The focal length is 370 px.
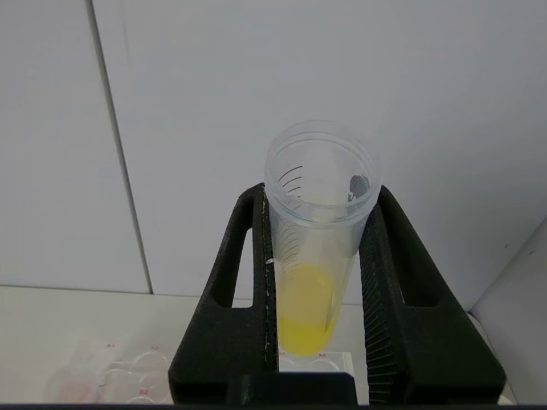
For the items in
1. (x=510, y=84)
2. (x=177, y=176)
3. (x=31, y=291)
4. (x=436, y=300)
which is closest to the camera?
(x=436, y=300)

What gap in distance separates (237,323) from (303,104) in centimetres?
23.9

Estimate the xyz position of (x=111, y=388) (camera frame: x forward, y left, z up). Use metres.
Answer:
(0.360, 0.157, -0.178)

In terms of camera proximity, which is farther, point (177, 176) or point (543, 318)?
point (543, 318)

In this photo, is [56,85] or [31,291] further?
[31,291]

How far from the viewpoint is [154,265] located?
40.7cm

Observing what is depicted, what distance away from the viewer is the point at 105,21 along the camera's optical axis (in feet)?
0.801

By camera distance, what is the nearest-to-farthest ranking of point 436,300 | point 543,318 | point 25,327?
point 436,300, point 543,318, point 25,327

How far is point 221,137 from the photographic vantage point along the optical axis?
300mm

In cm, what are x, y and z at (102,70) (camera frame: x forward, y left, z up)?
(26.6, 12.1, 9.5)

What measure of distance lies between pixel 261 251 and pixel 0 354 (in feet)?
1.397

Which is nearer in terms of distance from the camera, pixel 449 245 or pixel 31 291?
pixel 449 245

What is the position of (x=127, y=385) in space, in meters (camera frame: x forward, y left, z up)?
(0.362, 0.142, -0.177)

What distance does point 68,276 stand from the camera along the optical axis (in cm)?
42.3

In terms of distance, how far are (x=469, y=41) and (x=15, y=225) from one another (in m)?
0.426

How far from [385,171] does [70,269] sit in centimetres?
35.1

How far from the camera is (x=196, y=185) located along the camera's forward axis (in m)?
0.332

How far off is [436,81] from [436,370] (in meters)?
0.261

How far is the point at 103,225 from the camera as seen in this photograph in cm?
36.8

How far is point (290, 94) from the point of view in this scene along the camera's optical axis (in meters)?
0.276

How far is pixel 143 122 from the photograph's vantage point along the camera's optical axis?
0.292m

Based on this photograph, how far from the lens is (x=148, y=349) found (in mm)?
393

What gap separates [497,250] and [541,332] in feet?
0.292
